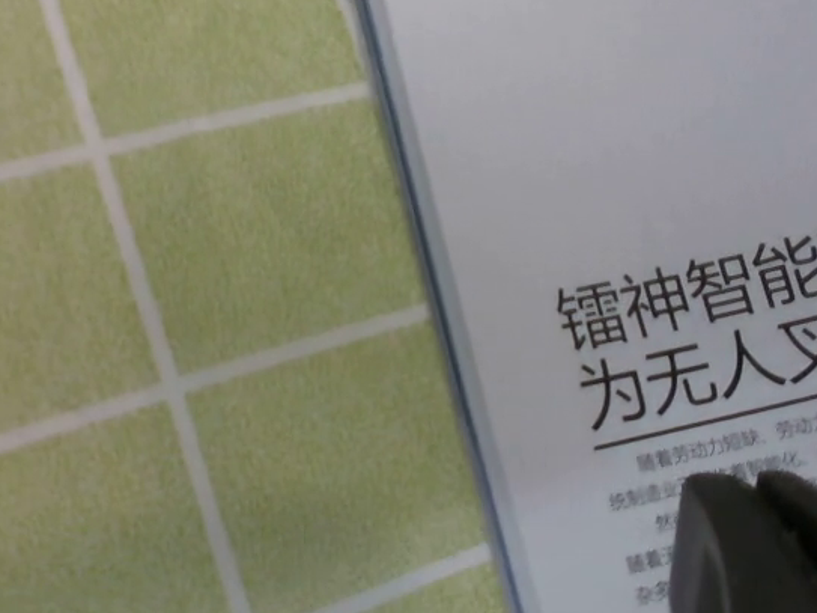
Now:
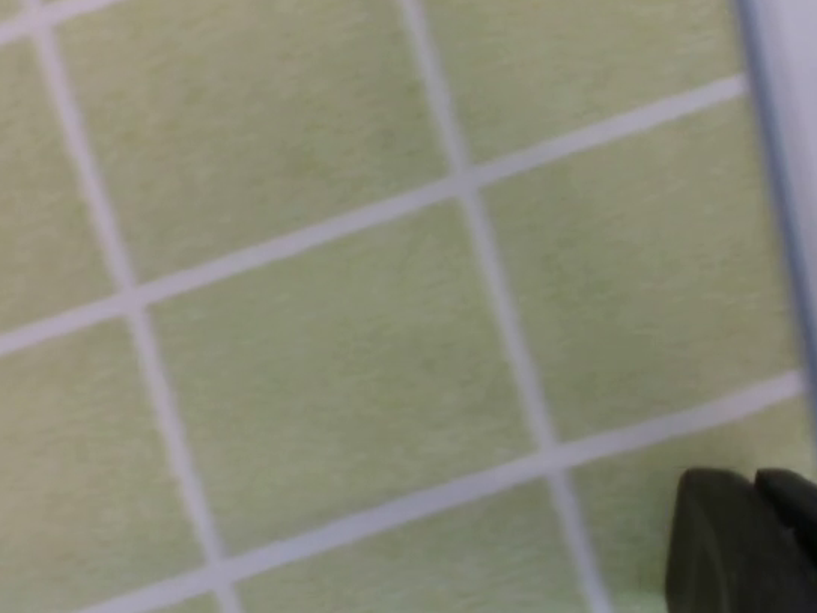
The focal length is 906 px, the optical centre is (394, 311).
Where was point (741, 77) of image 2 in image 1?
[477, 516]
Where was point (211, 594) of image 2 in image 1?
out of view
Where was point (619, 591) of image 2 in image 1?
out of view
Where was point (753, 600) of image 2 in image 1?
on the gripper
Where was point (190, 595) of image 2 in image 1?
out of view
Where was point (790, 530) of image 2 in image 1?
on the gripper
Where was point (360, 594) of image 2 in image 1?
out of view
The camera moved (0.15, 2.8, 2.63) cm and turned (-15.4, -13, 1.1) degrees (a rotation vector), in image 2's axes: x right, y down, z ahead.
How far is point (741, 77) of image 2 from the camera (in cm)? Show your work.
Match in image 1: (477, 516)
Lens distortion: small
Without the rotation = (477, 516) rotated by (15.4, 13, -1.1) degrees = (691, 268)
Shift in y = 268 - 77 = 191 px
Pixels from centre = 268 - 311 = -43 px
Depth = (focal length * move down - pixels from centre * move ahead) / shift = (906 * 2.8 - (-43) * 2.63) / 191 = (2536.8 - (-113.09)) / 191 = 2649.89 / 191 = 13.9 cm
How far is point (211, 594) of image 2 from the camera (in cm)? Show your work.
Match in image 1: out of view, so can't triangulate
Depth ~ 14.7 cm
